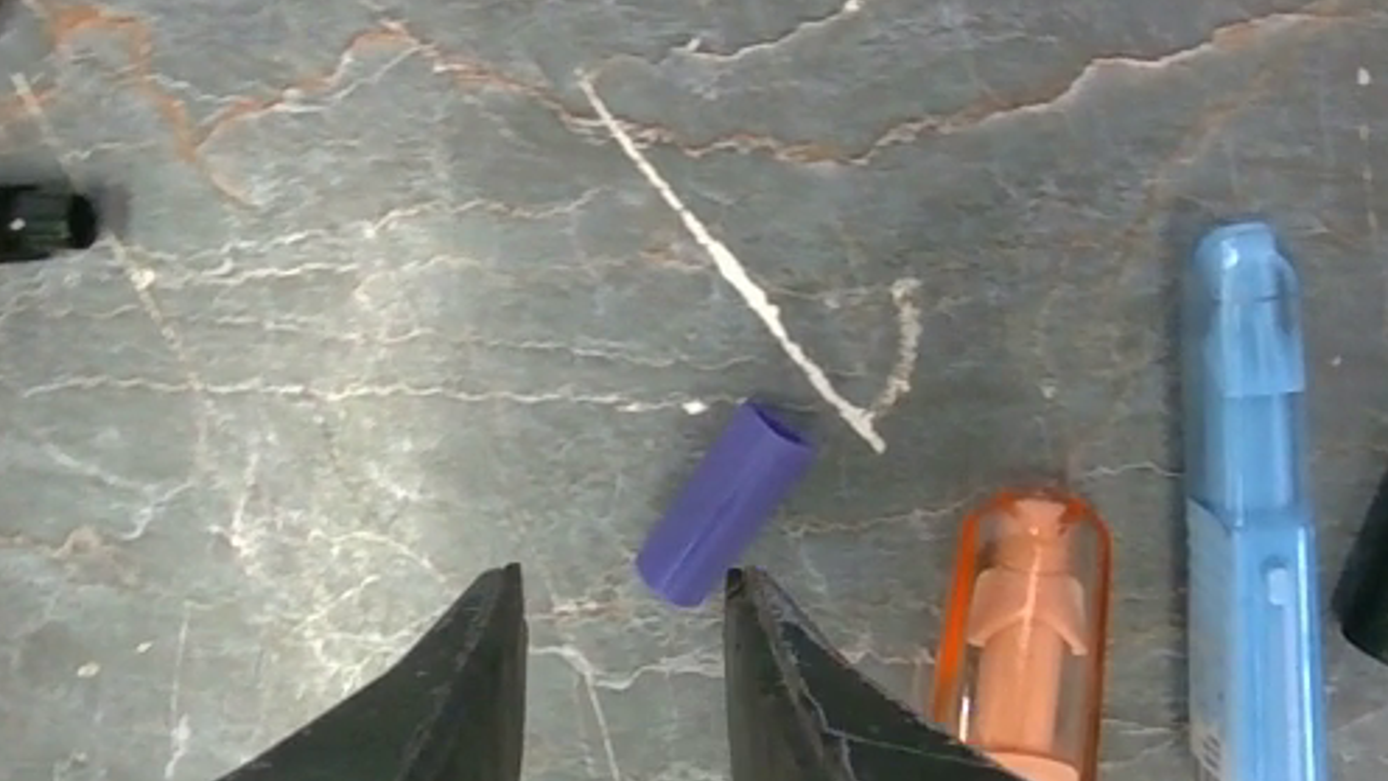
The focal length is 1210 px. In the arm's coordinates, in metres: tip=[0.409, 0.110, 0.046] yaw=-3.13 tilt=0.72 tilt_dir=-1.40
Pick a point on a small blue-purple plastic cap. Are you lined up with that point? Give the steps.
Small blue-purple plastic cap: pixel (754, 466)
Where the gripper would land, going straight down: (657, 534)
Gap right in the picture ≈ 0.014 m
Gap up in the picture ≈ 0.011 m
Picture right, in the arm's axes = (cos(yaw), sin(yaw)) = (cos(-3.13), sin(-3.13)) = (-1.000, -0.012)
Picture up, in the arm's axes = (-sin(yaw), cos(yaw)) = (0.012, -1.000)
Move = gap right × picture right + gap up × picture up = 0.014 × (-1.000, -0.012) + 0.011 × (0.012, -1.000) = (-0.014, -0.011) m
Goal = tip + move = (0.409, 0.110) + (-0.014, -0.011) = (0.395, 0.099) m
Distance to move = √((-0.014)² + (-0.011)²) = 0.018 m
Lined up (within 0.02 m)? 0.018 < 0.02, so yes
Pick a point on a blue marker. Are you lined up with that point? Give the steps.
Blue marker: pixel (1257, 692)
Where the gripper would land, going straight down: (657, 534)
Gap right in the picture ≈ 0.080 m
Gap up in the picture ≈ -0.014 m
Picture right, in the arm's axes = (cos(yaw), sin(yaw)) = (cos(-3.13), sin(-3.13)) = (-1.000, -0.012)
Picture up, in the arm's axes = (-sin(yaw), cos(yaw)) = (0.012, -1.000)
Move = gap right × picture right + gap up × picture up = 0.080 × (-1.000, -0.012) + (-0.014) × (0.012, -1.000) = (-0.080, 0.013) m
Goal = tip + move = (0.409, 0.110) + (-0.080, 0.013) = (0.329, 0.123) m
Distance to move = √((-0.080)² + 0.013²) = 0.081 m
Lined up (within 0.02 m)? 0.081 ≥ 0.02, so no
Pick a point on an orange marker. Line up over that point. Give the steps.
Orange marker: pixel (1017, 670)
Where the gripper would land, going straight down: (657, 534)
Gap right in the picture ≈ 0.051 m
Gap up in the picture ≈ -0.016 m
Picture right, in the arm's axes = (cos(yaw), sin(yaw)) = (cos(-3.13), sin(-3.13)) = (-1.000, -0.012)
Picture up, in the arm's axes = (-sin(yaw), cos(yaw)) = (0.012, -1.000)
Move = gap right × picture right + gap up × picture up = 0.051 × (-1.000, -0.012) + (-0.016) × (0.012, -1.000) = (-0.051, 0.015) m
Goal = tip + move = (0.409, 0.110) + (-0.051, 0.015) = (0.358, 0.125) m
Distance to move = √((-0.051)² + 0.015²) = 0.053 m
Already lined up (within 0.02 m)? 0.053 ≥ 0.02, so no
